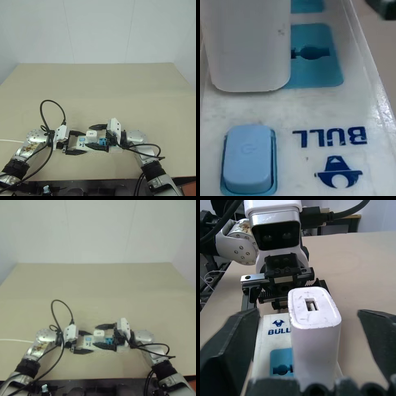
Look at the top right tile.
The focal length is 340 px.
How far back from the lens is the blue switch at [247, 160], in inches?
Looks like 3.2 inches.

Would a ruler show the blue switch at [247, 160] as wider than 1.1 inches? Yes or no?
no

